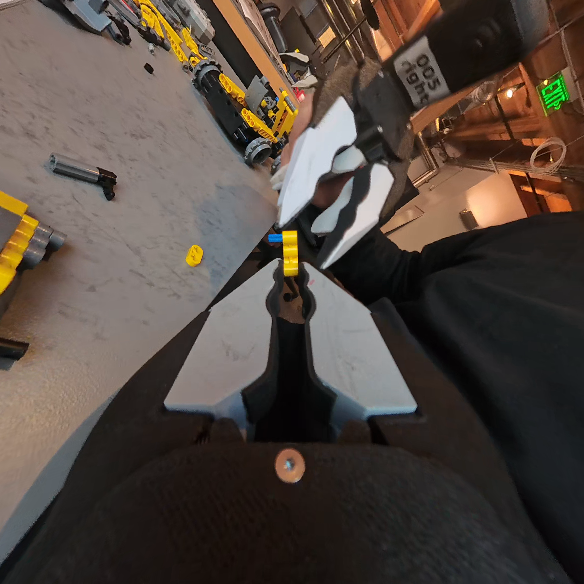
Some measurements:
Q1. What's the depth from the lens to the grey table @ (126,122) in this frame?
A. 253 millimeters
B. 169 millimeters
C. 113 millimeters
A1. B

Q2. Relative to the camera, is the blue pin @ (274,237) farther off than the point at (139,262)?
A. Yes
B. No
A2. A

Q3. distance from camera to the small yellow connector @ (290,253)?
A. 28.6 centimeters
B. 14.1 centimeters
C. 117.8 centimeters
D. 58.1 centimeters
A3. B

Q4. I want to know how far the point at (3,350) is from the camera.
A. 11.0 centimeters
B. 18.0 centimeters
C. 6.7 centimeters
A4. C

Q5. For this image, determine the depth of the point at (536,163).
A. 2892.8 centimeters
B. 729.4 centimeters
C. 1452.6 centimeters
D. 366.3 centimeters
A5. D

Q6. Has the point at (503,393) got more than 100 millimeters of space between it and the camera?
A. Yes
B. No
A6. A

